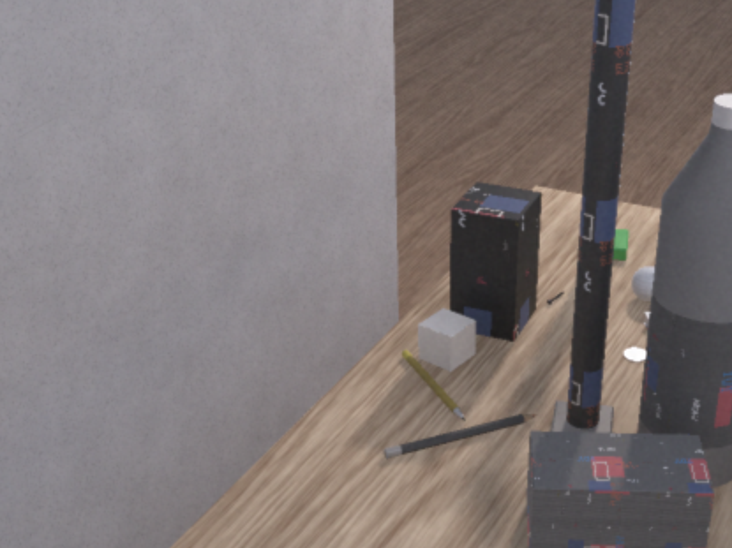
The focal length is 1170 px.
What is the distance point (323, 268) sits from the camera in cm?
145.1

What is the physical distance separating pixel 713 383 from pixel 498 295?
11.13 inches

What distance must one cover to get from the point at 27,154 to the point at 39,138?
0.02 meters

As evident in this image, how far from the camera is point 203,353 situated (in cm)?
125.2

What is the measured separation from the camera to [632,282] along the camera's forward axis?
119.3 cm

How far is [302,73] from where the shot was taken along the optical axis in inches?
51.69

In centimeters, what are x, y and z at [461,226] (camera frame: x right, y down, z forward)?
(9.0, -4.5, 110.4)

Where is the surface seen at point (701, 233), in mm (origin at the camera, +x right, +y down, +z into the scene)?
(239, -29, 830)

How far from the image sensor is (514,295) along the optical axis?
1112mm

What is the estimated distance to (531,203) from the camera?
1.11 meters

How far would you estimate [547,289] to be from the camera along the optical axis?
4.029 ft

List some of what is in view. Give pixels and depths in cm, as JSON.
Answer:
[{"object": "pencil", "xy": [457, 436], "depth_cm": 99.3}, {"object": "bottle", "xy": [713, 291], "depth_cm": 84.6}]

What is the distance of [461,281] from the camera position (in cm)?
113.1
